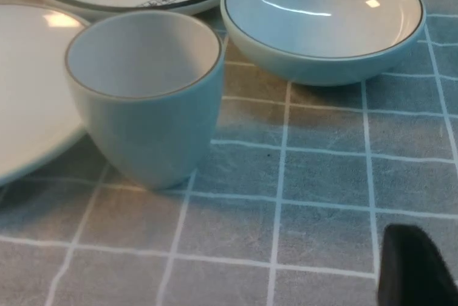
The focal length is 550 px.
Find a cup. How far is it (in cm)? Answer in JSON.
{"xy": [146, 97], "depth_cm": 22.9}
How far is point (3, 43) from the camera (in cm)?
36.5
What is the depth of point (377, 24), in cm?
38.3
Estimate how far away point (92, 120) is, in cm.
24.7
